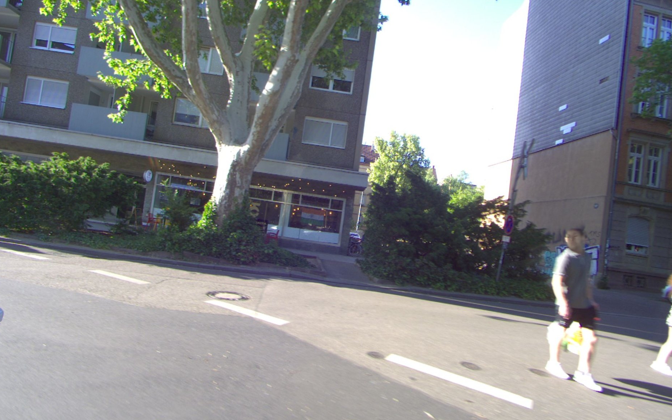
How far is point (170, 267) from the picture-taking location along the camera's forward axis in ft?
28.8

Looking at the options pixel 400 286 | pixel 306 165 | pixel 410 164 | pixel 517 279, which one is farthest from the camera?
pixel 410 164

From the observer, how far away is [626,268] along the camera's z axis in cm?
1893

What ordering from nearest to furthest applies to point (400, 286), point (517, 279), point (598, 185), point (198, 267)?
point (198, 267)
point (400, 286)
point (517, 279)
point (598, 185)

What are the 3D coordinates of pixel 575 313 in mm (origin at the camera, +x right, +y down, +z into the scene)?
(2952, 1225, 4333)

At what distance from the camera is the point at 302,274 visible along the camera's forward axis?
32.2ft

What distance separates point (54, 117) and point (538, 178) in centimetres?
2909

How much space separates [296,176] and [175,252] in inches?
312

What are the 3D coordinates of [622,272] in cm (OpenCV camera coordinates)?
(1522, 320, 1877)

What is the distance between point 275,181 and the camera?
18.3m

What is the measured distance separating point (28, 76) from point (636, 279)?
3349 centimetres

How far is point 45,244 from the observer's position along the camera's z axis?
31.3 ft

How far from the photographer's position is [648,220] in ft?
63.4

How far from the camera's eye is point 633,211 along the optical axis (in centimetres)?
1901

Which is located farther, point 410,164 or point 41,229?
point 410,164

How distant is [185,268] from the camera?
29.4ft

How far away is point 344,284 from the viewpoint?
9.75 meters

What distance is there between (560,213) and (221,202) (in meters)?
20.6

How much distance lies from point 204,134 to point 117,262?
11117 millimetres

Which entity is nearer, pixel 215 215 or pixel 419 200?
pixel 215 215

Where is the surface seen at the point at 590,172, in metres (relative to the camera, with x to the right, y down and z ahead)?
(14.41, -2.02, 20.17)

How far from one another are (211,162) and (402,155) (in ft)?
163
